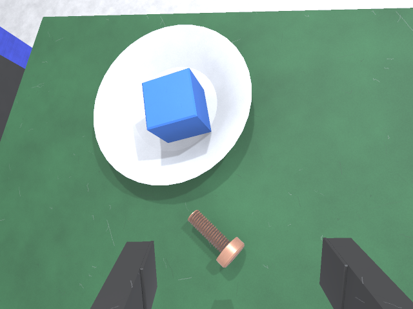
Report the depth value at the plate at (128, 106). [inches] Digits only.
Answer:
10.3
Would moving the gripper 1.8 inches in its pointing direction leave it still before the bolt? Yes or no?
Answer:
Yes.
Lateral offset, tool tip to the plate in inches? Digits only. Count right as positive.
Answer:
-3.5
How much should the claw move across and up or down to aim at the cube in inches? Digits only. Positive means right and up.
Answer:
-1.4, 2.3
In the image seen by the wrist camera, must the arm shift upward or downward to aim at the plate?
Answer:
up
